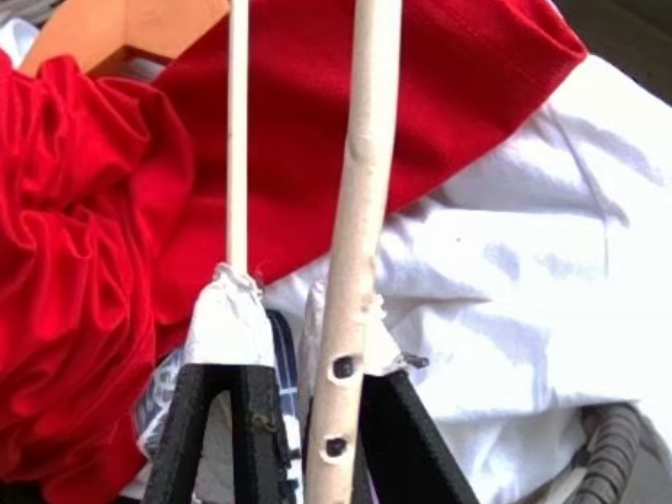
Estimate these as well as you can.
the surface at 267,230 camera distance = 0.35 metres
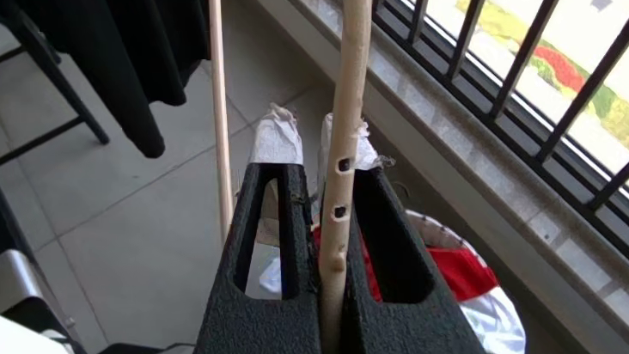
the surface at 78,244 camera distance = 1.44 metres
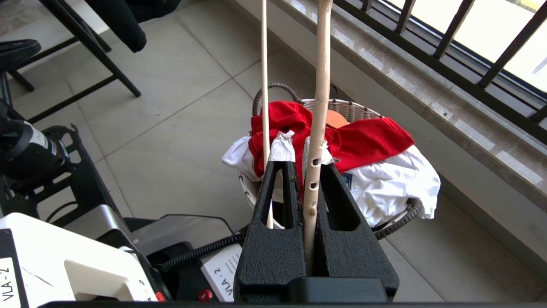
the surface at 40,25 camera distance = 1.16 metres
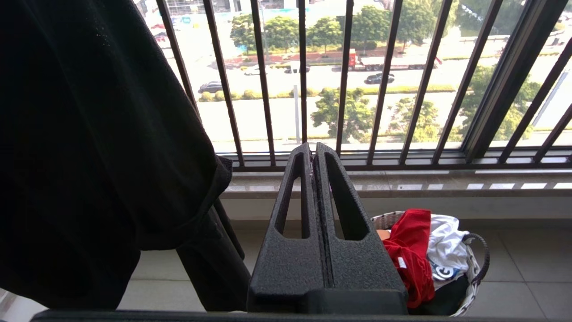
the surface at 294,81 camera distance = 0.95 metres
